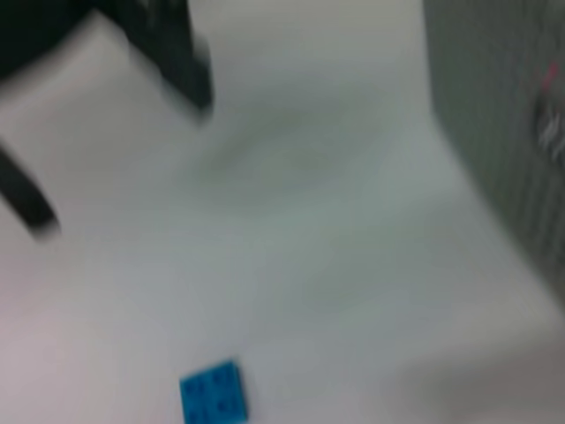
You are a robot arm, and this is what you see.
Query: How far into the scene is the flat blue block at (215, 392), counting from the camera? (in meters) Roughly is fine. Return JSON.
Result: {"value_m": 0.29}
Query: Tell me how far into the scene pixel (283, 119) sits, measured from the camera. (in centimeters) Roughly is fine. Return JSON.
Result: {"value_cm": 40}
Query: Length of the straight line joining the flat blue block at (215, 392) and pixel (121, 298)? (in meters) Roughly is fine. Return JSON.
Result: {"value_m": 0.10}
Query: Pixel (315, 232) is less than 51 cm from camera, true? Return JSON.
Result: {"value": true}
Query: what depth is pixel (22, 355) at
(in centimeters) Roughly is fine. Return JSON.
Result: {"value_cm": 35}
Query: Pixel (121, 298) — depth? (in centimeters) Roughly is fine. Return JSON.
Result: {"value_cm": 35}
